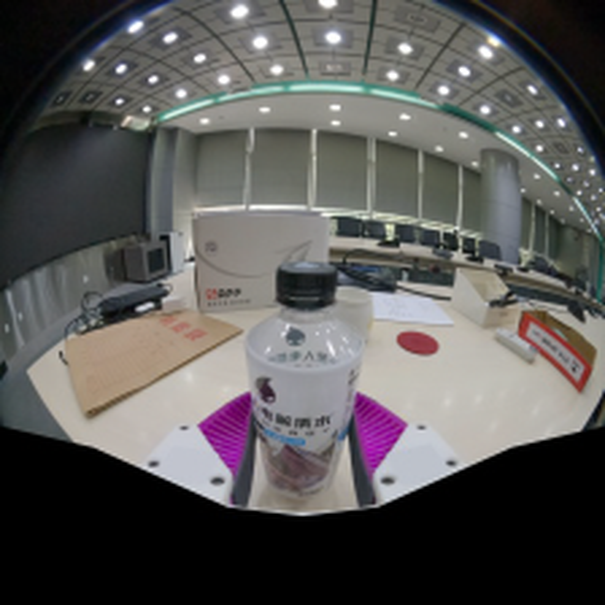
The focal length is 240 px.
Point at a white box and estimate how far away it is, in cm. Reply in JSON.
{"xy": [239, 255], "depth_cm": 49.0}
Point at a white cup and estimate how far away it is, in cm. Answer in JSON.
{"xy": [355, 306], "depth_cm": 38.6}
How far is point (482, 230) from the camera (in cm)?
368.2
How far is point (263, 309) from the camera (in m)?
0.549
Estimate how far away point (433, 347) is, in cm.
40.4
